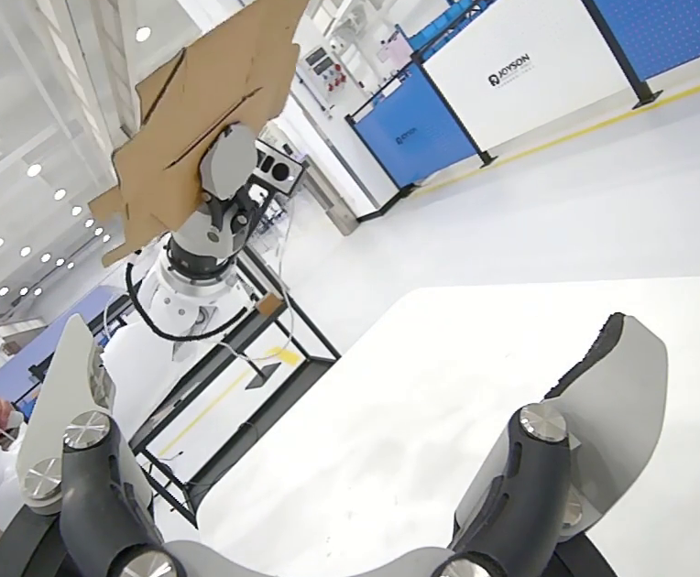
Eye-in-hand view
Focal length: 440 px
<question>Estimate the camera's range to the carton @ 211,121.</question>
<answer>27.3cm.</answer>
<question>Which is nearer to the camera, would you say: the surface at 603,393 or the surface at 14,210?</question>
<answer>The surface at 603,393.</answer>
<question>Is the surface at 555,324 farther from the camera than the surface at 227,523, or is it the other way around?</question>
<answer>The surface at 227,523.</answer>
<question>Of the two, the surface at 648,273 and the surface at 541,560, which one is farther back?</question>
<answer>The surface at 648,273.</answer>
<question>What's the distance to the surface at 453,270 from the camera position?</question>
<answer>257.5cm.</answer>
